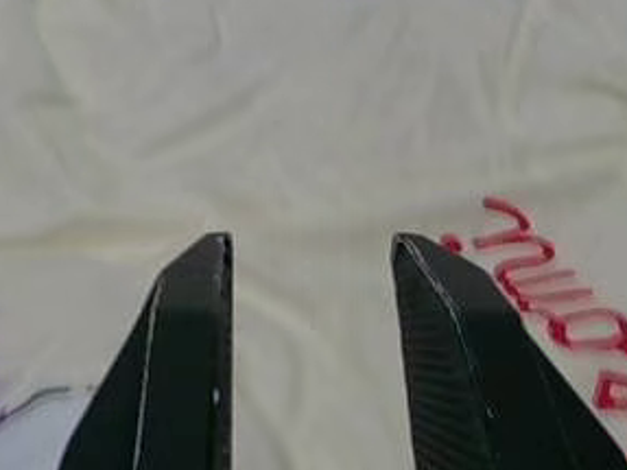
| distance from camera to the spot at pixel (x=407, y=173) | 12.2in |
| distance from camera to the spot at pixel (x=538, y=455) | 3.1in |
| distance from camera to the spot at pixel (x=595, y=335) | 10.3in |
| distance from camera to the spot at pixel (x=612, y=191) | 12.1in |
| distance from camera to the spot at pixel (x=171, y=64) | 13.9in |
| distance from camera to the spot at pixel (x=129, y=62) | 13.8in |
